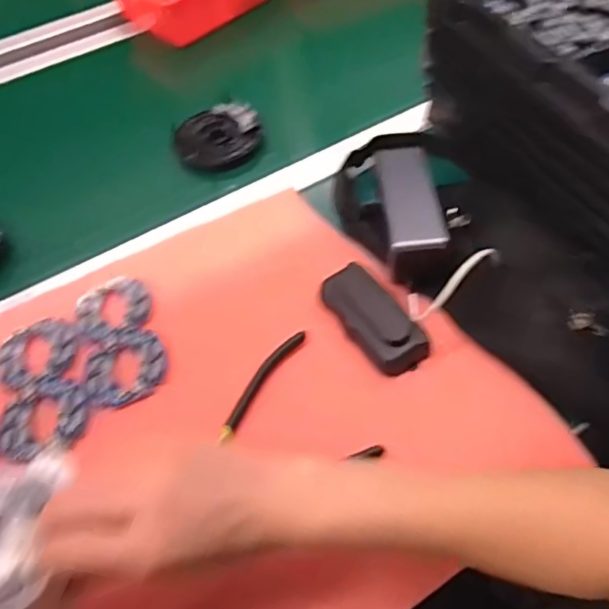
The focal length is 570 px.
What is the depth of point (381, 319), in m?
0.465
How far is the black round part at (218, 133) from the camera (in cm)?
67.6
